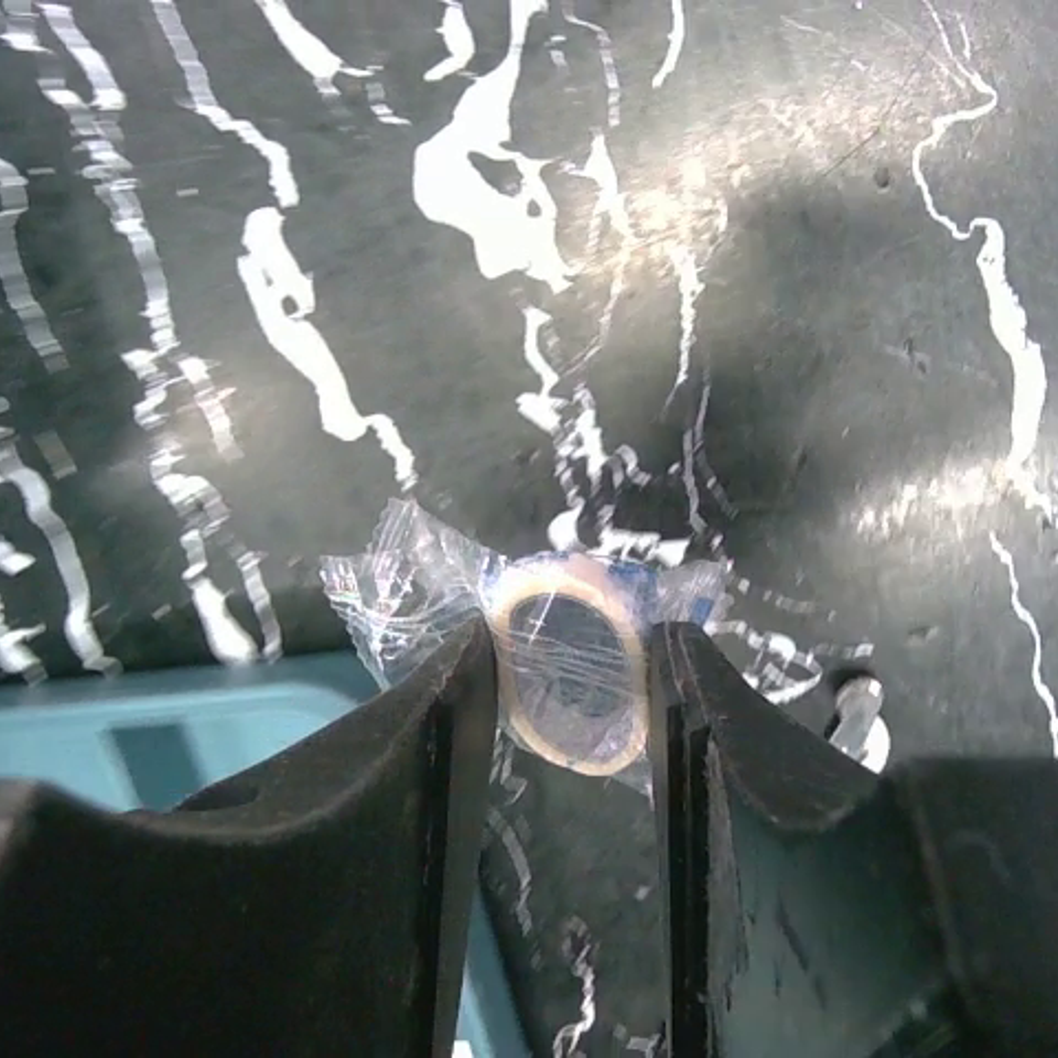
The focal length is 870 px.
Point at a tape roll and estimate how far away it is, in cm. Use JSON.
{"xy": [565, 622], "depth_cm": 13.7}
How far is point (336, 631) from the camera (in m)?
0.22
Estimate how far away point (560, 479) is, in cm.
19.5
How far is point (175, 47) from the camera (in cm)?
17.8
